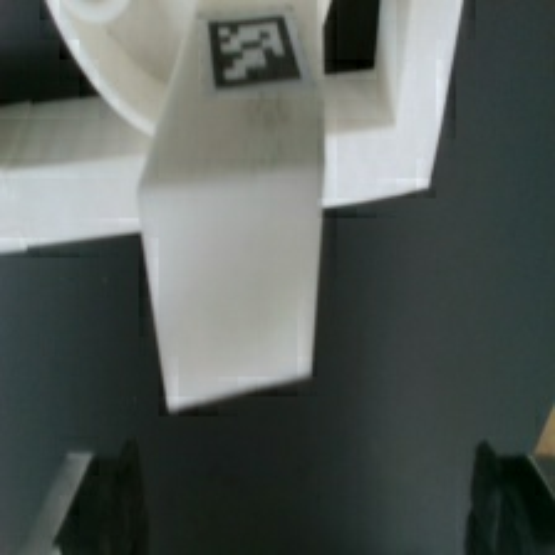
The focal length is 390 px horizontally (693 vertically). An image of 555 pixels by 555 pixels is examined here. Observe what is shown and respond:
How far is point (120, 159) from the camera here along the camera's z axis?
153 millimetres

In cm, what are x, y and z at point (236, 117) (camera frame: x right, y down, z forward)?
(-0.9, -1.9, 8.3)

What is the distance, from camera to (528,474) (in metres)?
0.073

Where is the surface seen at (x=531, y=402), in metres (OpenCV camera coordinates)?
(0.194, 0.057, 0.304)

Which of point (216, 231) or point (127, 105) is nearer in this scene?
point (216, 231)

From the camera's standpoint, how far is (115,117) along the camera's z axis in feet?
0.540

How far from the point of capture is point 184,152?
0.251ft

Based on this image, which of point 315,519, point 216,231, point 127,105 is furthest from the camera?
point 315,519

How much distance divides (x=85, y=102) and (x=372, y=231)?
0.485 feet

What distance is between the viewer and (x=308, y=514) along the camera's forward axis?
0.328 metres

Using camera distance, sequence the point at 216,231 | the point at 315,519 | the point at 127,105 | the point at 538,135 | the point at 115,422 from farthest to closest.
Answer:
the point at 315,519 > the point at 115,422 > the point at 538,135 > the point at 127,105 > the point at 216,231

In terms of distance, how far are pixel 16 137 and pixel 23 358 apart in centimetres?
9.6

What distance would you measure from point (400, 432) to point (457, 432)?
1.90 inches

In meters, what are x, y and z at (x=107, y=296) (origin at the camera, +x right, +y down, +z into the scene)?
(-0.095, 0.007, 0.214)

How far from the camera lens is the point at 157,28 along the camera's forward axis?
15.5 centimetres

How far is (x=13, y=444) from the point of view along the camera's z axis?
0.249 metres

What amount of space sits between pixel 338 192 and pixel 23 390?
7.76 inches

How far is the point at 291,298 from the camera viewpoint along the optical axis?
88mm

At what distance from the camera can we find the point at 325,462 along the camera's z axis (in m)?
0.302

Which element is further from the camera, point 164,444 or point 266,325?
point 164,444

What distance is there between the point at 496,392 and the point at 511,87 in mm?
149

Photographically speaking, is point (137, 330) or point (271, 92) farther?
point (137, 330)
